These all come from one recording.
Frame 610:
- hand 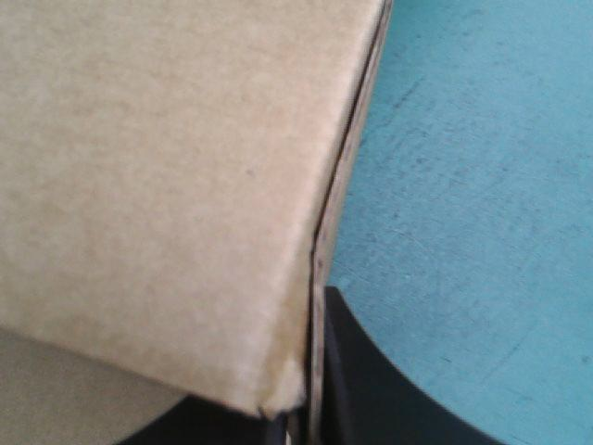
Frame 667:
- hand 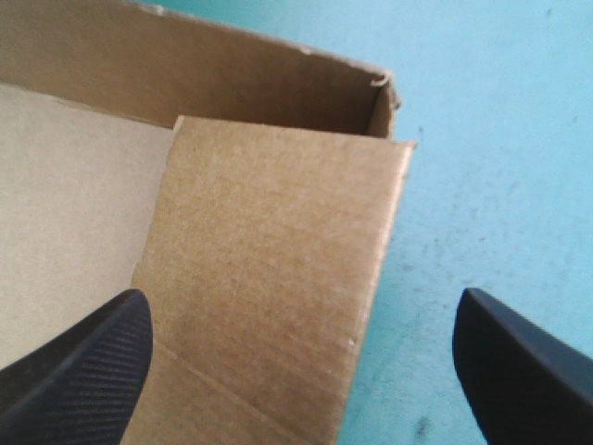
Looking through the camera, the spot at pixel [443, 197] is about 23.3 centimetres away.
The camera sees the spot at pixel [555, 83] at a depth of 23.4 centimetres.
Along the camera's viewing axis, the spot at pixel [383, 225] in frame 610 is 27.2 centimetres out.
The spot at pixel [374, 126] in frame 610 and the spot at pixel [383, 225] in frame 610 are 6.7 centimetres apart.
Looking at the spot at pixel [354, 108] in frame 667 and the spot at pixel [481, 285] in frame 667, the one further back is the spot at pixel [481, 285] in frame 667.
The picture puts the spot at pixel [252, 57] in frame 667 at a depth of 14.4 centimetres.
